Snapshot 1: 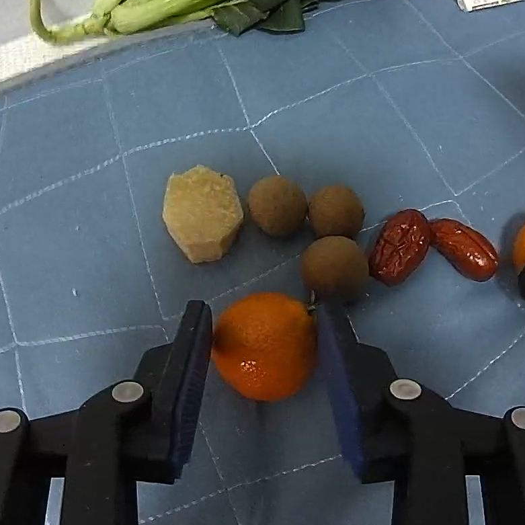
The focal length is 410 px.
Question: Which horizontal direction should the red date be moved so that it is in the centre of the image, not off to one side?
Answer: Left.

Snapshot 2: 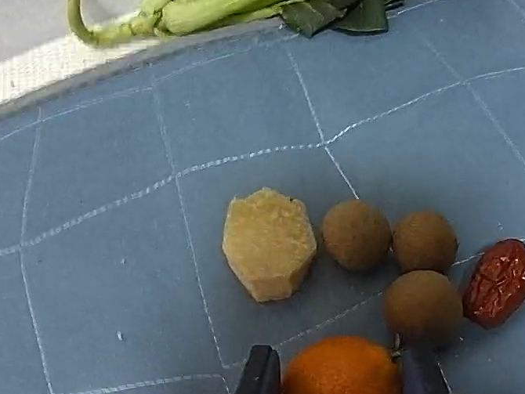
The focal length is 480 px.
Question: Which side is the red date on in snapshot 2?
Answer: Right.

